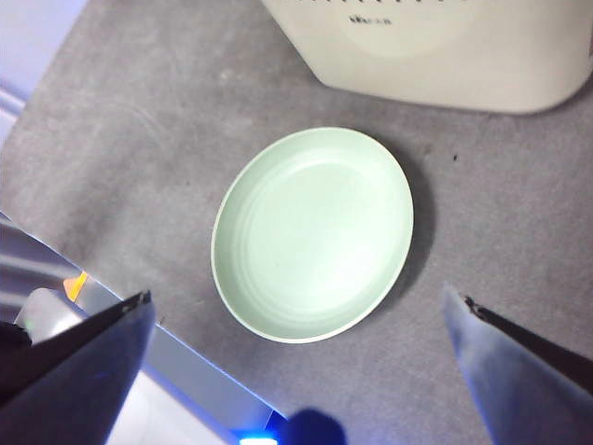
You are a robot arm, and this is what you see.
**Question:** The surface at column 523, row 274 is less than 23 inches from camera, true?
1: Yes
2: No
**Answer:** 1

**Question:** Determine the distance from the plate at column 313, row 234 to the surface at column 219, row 195.
1: 5.4 inches
2: 9.5 inches
**Answer:** 1

**Question:** Estimate how far from the lens the toaster at column 435, row 46 is.
1: 11.1 inches
2: 24.3 inches
**Answer:** 1

**Question:** camera to the plate at column 313, row 234 distance pls
1: 7.5 inches
2: 15.2 inches
3: 30.9 inches
**Answer:** 2

**Question:** Estimate the camera's range to the surface at column 424, row 354.
1: 8.1 inches
2: 12.4 inches
3: 3.4 inches
4: 5.3 inches
**Answer:** 2

**Question:** How far is the surface at column 554, row 376 from me, looking through this camera?
1: 15.2 inches
2: 7.1 inches
3: 3.3 inches
**Answer:** 3

**Question:** Which is nearer in depth, the surface at column 481, row 200 or the surface at column 219, row 195?
1: the surface at column 219, row 195
2: the surface at column 481, row 200
**Answer:** 2

